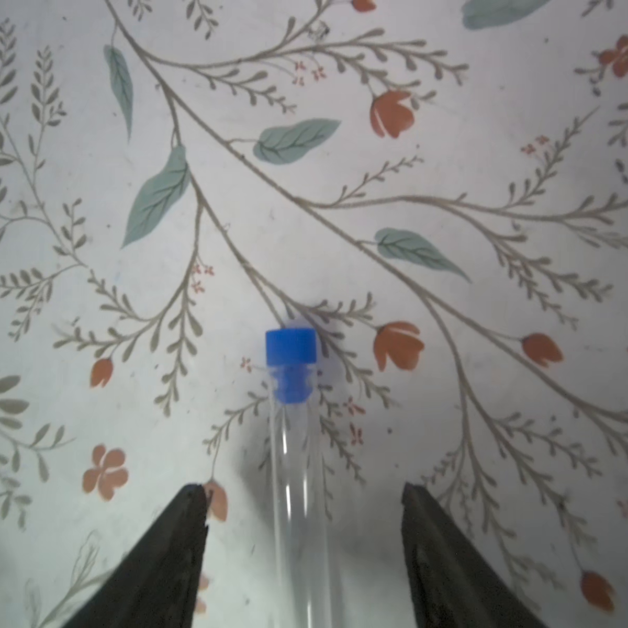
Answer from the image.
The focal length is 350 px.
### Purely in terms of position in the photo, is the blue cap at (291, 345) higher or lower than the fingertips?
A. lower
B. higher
B

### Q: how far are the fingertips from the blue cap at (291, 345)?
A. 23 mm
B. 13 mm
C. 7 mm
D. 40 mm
D

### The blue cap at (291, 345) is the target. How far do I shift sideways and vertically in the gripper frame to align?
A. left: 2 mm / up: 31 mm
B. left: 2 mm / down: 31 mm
A

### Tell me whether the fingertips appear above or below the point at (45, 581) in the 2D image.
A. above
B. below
A

